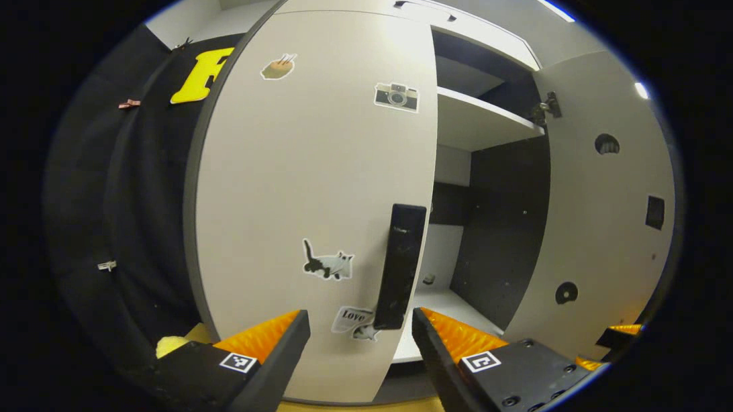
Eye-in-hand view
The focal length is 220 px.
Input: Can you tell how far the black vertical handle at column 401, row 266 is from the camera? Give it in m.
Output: Looks like 0.177 m.
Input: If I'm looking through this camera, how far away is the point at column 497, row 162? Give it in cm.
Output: About 41.7 cm from the camera.
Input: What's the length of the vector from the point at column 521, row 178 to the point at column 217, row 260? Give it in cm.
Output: Best guess: 50.3 cm.
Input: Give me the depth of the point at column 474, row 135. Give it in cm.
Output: 40.1 cm.
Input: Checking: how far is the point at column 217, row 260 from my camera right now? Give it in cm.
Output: About 18.5 cm from the camera.
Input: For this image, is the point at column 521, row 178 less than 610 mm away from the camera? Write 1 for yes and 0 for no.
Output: 1
